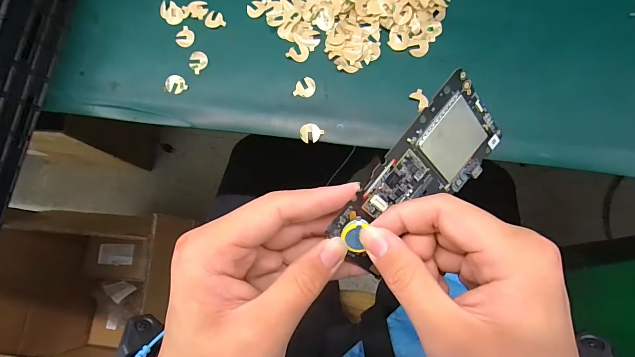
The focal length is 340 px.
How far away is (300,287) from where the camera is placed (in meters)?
0.176

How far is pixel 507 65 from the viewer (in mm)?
289

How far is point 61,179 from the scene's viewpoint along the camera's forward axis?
1.147 meters

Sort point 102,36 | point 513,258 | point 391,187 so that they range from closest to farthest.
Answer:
point 513,258 < point 391,187 < point 102,36

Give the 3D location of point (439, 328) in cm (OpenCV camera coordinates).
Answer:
(5.7, 7.0, 15.9)

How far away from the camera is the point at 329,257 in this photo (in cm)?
19.1

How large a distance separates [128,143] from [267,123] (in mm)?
776

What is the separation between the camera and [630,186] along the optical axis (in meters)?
0.923

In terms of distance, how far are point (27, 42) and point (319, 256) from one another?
1.099ft

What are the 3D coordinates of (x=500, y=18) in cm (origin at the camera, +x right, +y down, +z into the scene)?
(15.9, -13.9, 29.9)

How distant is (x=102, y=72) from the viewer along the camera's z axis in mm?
330

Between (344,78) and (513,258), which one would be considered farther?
(344,78)

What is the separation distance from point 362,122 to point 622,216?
1.040 metres

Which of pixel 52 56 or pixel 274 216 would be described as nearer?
pixel 274 216

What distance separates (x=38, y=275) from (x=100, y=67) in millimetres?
649

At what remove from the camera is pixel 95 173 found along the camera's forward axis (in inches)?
44.35

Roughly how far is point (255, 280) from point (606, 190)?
43.80 inches

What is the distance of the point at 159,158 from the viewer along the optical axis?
107.2 cm

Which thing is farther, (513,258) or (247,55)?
(247,55)

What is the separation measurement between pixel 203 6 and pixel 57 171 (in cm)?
114.1

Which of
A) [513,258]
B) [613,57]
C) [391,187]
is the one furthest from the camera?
[613,57]

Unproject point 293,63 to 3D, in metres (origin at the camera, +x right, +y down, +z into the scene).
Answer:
(-0.022, -0.104, 0.310)

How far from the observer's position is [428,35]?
11.86 inches
